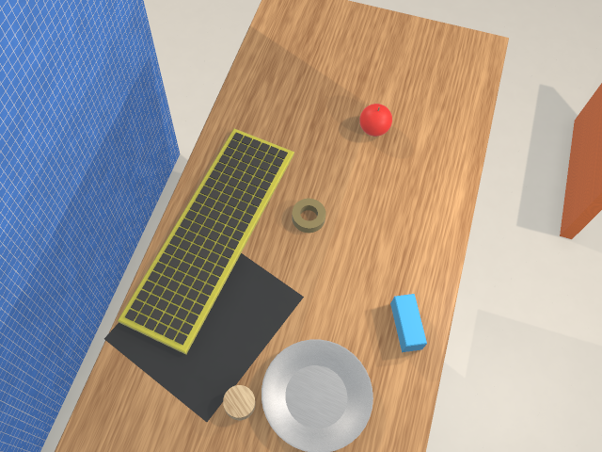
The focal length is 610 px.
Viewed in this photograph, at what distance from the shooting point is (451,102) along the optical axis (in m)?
1.265

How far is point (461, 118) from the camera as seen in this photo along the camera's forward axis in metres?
1.247

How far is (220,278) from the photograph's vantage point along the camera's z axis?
3.456 ft

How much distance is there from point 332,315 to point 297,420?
18.4 centimetres

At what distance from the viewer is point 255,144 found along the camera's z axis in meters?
1.178

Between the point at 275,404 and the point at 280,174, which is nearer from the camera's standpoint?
the point at 275,404

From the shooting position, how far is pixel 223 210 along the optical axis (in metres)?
1.110

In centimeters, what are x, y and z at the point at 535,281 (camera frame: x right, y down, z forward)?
(77.4, 18.2, 206.6)

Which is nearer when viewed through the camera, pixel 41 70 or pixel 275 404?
pixel 275 404

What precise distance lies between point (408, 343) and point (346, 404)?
13.9cm

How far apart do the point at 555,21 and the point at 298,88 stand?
1799 millimetres

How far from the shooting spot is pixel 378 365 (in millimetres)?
1012

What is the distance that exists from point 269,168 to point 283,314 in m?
0.285

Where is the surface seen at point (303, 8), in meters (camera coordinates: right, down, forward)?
(0.005, -0.486, 1.368)

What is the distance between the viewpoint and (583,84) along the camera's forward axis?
8.056 feet

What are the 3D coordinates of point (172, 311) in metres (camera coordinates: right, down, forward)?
(-0.216, 0.143, 1.019)

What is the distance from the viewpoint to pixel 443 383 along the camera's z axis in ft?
6.226

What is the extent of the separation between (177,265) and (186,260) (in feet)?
0.060

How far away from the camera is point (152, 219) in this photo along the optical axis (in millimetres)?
2106

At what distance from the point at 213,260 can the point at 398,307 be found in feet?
1.069
